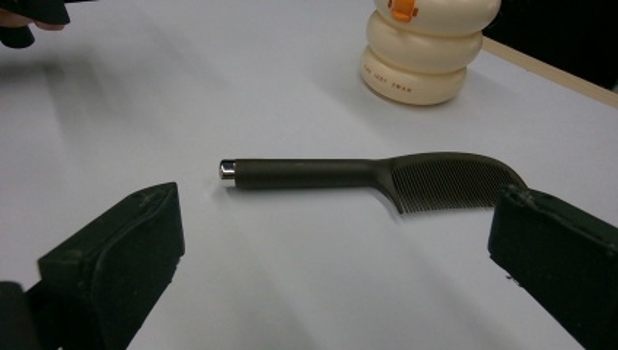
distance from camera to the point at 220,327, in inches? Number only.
6.1

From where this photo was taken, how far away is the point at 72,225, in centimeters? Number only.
18.8

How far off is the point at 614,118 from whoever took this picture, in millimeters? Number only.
304

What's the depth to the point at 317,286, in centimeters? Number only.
17.1

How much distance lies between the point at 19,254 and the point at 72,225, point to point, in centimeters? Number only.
2.7

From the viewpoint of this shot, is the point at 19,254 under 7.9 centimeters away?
nope

